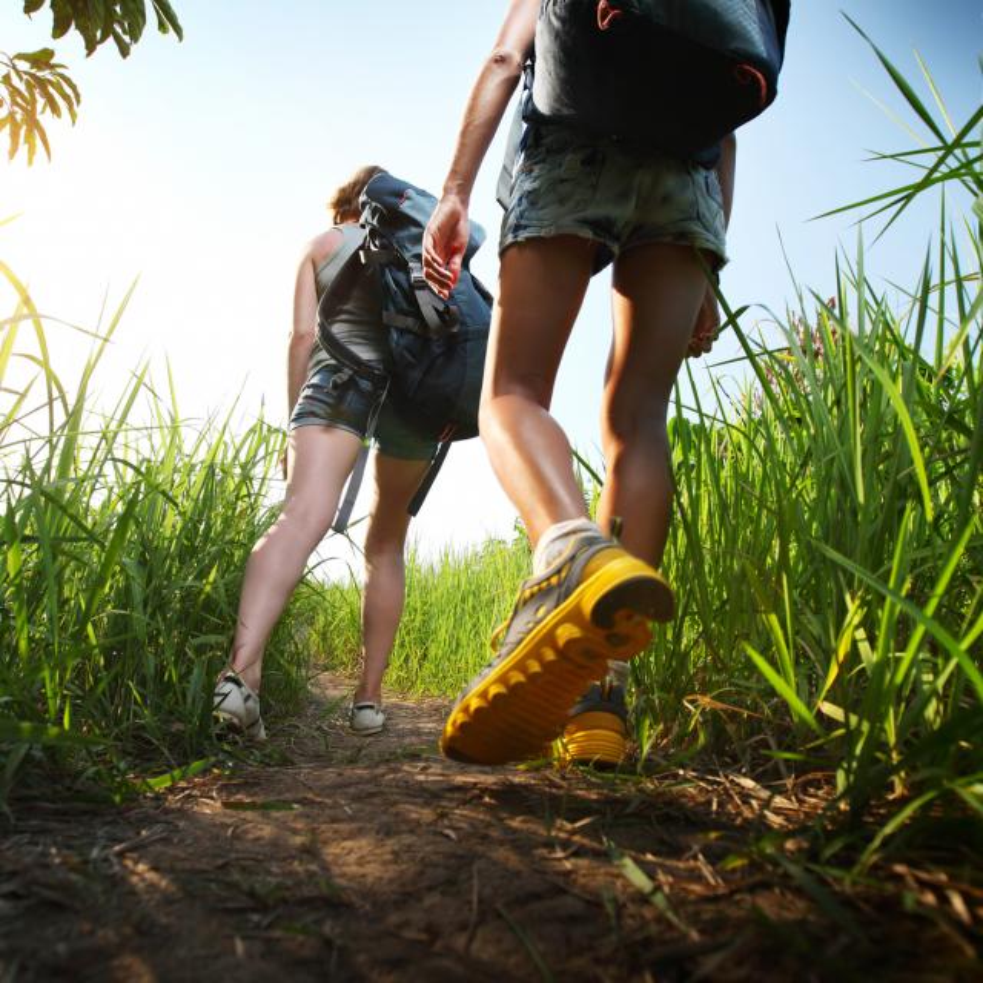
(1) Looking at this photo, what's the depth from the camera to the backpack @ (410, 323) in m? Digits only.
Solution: 2.8
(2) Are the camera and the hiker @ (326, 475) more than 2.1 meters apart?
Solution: yes
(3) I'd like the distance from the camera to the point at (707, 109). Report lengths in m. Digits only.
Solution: 1.8
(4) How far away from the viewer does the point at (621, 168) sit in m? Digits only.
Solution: 1.9
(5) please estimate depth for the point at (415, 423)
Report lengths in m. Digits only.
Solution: 2.9
